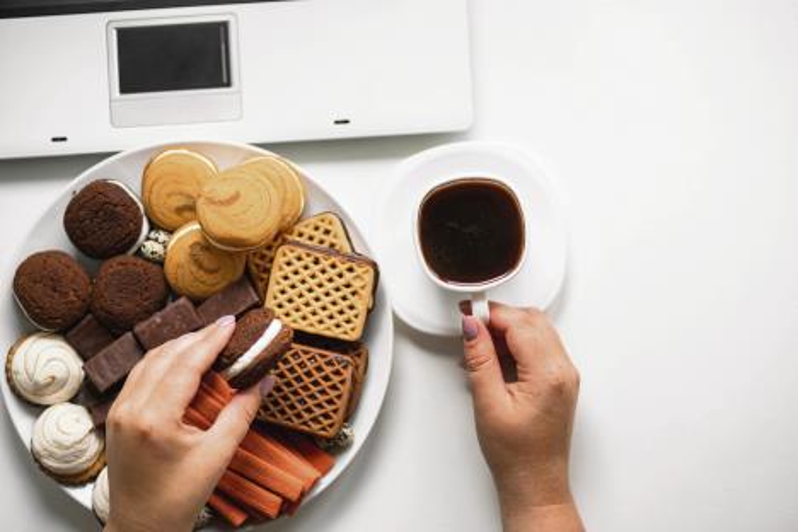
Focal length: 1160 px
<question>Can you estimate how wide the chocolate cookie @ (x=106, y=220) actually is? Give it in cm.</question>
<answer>That'd be about 6.4 cm.</answer>
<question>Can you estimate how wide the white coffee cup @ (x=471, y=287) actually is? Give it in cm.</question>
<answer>That'd be about 7.9 cm.</answer>
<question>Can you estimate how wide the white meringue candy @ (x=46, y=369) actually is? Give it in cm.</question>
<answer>That'd be about 5.6 cm.</answer>
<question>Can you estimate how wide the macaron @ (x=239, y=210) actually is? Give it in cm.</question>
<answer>That'd be about 6.1 cm.</answer>
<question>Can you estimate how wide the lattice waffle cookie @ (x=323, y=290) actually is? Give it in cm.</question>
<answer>That'd be about 7.8 cm.</answer>
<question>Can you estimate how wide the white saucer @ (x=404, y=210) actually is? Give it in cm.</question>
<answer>That'd be about 14.6 cm.</answer>
